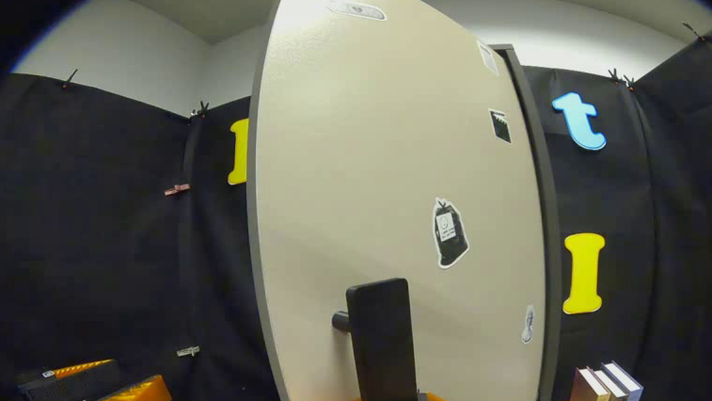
less depth (the spot at pixel (385,289) vs the spot at pixel (595,310))	the spot at pixel (385,289)
less depth (the spot at pixel (476,336) vs the door handle at pixel (383,376))	the door handle at pixel (383,376)
less depth (the spot at pixel (536,397) vs the spot at pixel (165,262))	the spot at pixel (536,397)
less depth (the spot at pixel (333,337) vs the spot at pixel (567,300))	the spot at pixel (333,337)
estimated 3D distance, the door handle at pixel (383,376) to the spot at pixel (385,289)	1.6 inches
the spot at pixel (536,397) / the spot at pixel (333,337) distance	14.9 inches
